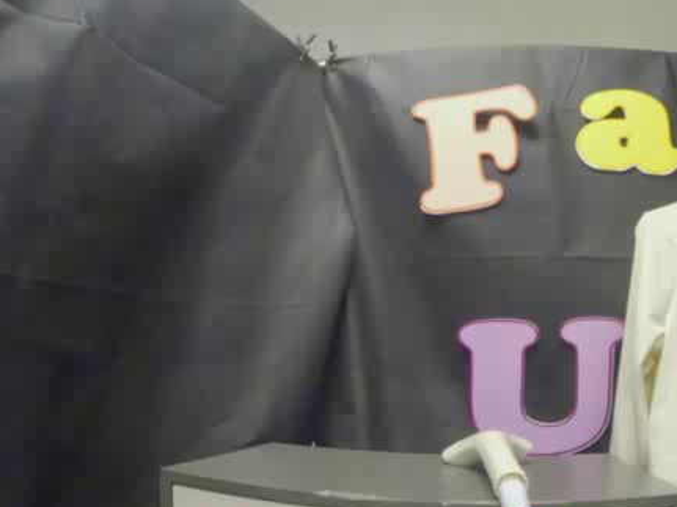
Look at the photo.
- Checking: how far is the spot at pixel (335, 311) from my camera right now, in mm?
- 908 mm
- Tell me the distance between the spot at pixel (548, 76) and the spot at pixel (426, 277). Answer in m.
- 0.619 m
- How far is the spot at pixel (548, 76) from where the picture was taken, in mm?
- 1058 mm
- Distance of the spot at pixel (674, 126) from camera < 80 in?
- Yes
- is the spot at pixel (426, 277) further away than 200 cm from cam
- No
